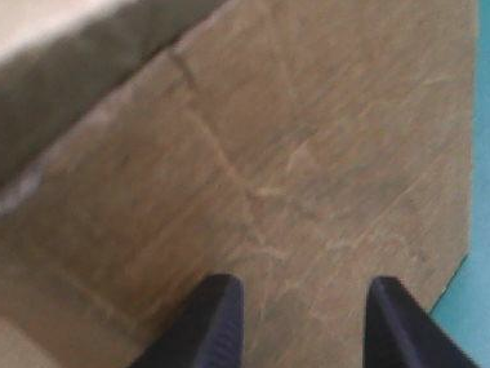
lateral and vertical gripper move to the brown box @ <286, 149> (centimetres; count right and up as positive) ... [-0.3, 3.2]
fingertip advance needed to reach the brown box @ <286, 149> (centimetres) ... 1.0
